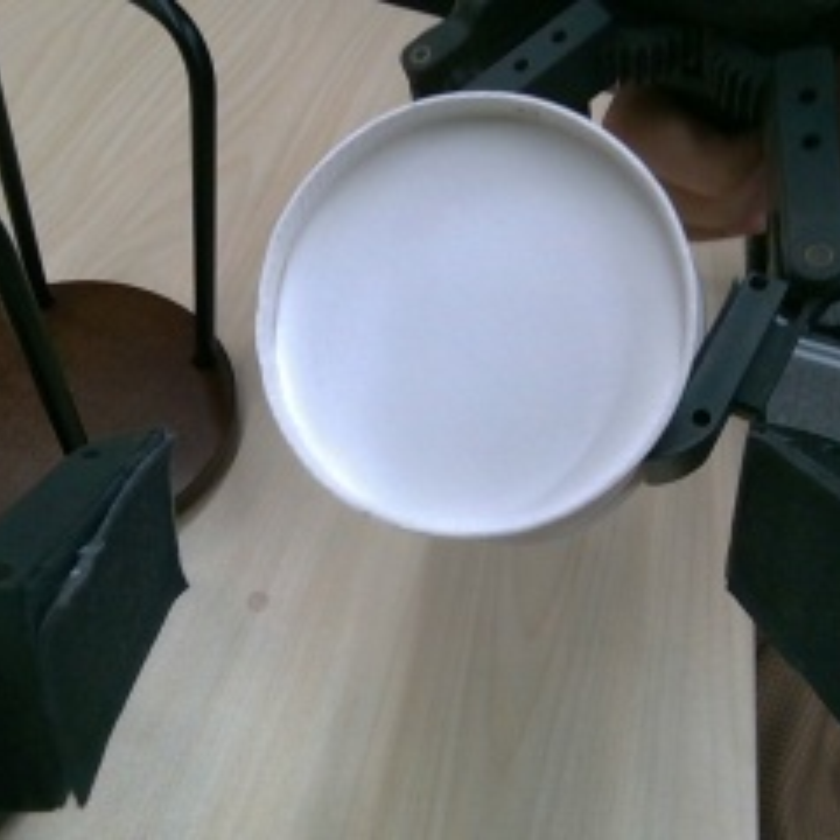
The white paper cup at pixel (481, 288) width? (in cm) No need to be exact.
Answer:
roughly 9 cm
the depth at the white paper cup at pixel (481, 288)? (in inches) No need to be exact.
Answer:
The depth is 6 in.
